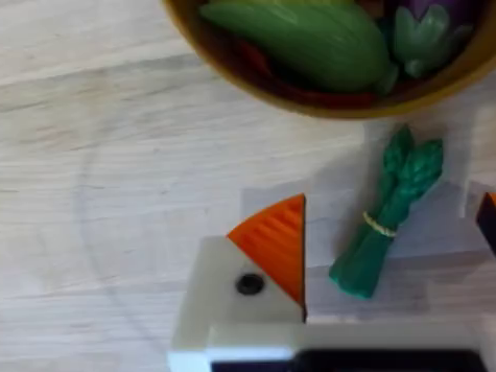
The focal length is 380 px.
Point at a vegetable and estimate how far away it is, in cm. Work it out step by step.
Position in the image: (384, 213)
Edge pixels: (352, 293), (421, 143)
Size in the image = √((421 − 352)² + (293 − 143)²) = 165 px
Actual size ≈ 8.9 cm
Distance = focal length × actual size ÷ size in the image = 380 × 8.9 ÷ 165 = 20.5 cm
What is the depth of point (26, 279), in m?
0.257
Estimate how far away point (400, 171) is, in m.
0.198
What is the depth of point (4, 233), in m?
0.253
